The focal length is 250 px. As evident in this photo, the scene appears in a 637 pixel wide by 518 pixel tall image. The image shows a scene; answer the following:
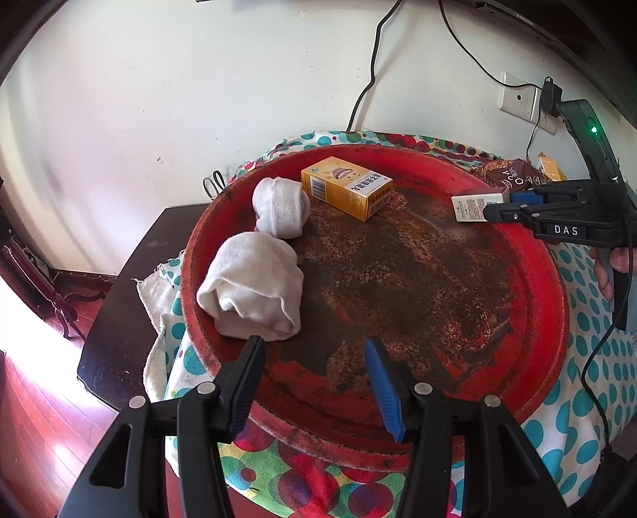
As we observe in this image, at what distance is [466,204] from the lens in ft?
0.688

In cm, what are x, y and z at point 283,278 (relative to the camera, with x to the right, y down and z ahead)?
(-1.8, 0.2, 14.4)

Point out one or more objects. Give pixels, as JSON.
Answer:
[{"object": "floor", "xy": [24, 319]}]

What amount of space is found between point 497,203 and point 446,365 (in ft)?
0.523

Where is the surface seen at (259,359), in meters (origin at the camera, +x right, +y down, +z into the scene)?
(-0.024, 0.036, 0.100)

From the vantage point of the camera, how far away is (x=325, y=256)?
0.675ft

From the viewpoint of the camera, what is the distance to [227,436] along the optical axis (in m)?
0.060

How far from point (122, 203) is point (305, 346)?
77.7 cm

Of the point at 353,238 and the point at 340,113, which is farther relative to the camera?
the point at 340,113

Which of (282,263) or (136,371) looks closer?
(282,263)

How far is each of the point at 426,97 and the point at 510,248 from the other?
30.7 centimetres

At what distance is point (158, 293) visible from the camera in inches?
14.76

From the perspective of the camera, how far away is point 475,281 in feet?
0.587

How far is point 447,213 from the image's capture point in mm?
241

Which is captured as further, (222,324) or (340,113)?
(340,113)

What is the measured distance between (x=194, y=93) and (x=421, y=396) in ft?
1.820

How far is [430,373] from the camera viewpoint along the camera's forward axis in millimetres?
135

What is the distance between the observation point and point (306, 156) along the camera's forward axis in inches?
10.44
